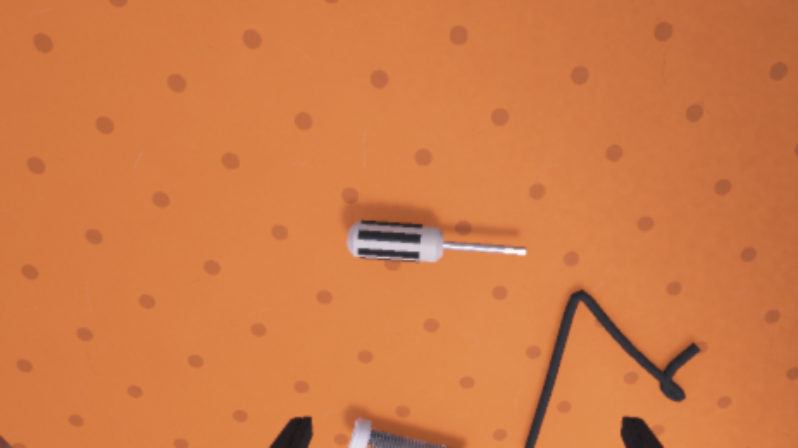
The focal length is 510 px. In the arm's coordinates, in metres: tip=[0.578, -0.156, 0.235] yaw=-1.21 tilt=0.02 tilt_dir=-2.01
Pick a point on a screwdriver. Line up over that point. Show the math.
Screwdriver: at (411, 242)
Going straight down, the gripper lands at: (463, 218)
Gap right in the picture ~ -0.023 m
Gap up in the picture ~ -0.005 m
Picture right, in the arm's axes = (cos(yaw), sin(yaw)) = (cos(-1.21), sin(-1.21)) = (0.353, -0.936)
Picture up, in the arm's axes = (-sin(yaw), cos(yaw)) = (0.936, 0.353)
Move = gap right * picture right + gap up * picture up = -0.023 * (0.353, -0.936) + (-0.005) * (0.936, 0.353) = (-0.013, 0.020) m
Target = tip + move = (0.578, -0.156) + (-0.013, 0.020) = (0.565, -0.136) m
Length of the move = sqrt((-0.013)**2 + 0.020**2) = 0.024 m
Lined up to begin with (within 0.02 m)? 0.024 >= 0.02, so no
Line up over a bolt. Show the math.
Bolt: at (407, 447)
Going straight down, the gripper lands at: (463, 218)
Gap right in the picture ~ -0.029 m
Gap up in the picture ~ -0.123 m
Picture right, in the arm's axes = (cos(yaw), sin(yaw)) = (cos(-1.21), sin(-1.21)) = (0.353, -0.936)
Picture up, in the arm's axes = (-sin(yaw), cos(yaw)) = (0.936, 0.353)
Move = gap right * picture right + gap up * picture up = -0.029 * (0.353, -0.936) + (-0.123) * (0.936, 0.353) = (-0.125, -0.016) m
Target = tip + move = (0.578, -0.156) + (-0.125, -0.016) = (0.453, -0.172) m
Length of the move = sqrt((-0.125)**2 + (-0.016)**2) = 0.126 m
Lined up to begin with (within 0.02 m)? 0.126 >= 0.02, so no
